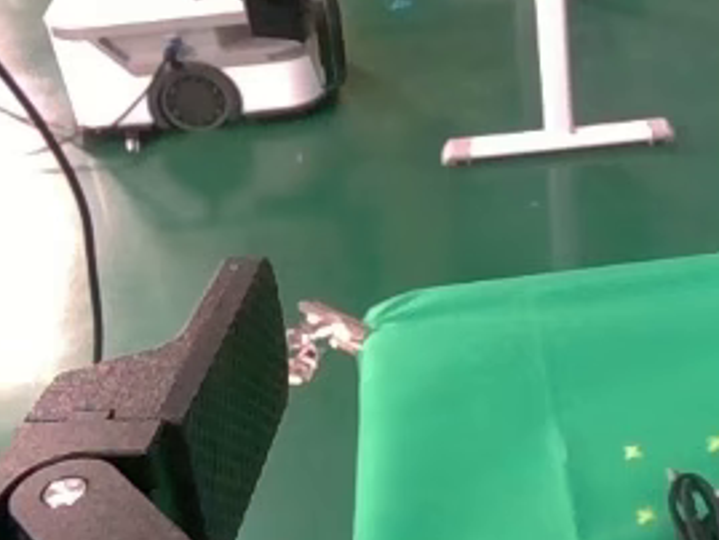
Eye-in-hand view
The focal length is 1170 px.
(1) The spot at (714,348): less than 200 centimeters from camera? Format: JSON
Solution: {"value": true}
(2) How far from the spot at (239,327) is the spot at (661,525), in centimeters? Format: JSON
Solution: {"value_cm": 64.8}
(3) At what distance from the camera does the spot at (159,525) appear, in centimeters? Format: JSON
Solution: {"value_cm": 10.0}
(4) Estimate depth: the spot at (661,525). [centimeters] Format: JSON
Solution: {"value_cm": 72.9}
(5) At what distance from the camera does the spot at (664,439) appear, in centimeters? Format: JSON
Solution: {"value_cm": 78.9}
